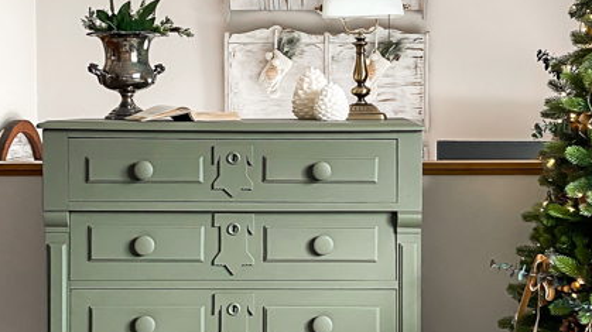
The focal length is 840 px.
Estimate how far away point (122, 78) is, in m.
2.430
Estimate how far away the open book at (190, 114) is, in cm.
230.9
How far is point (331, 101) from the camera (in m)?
2.307
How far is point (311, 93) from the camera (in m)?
2.361
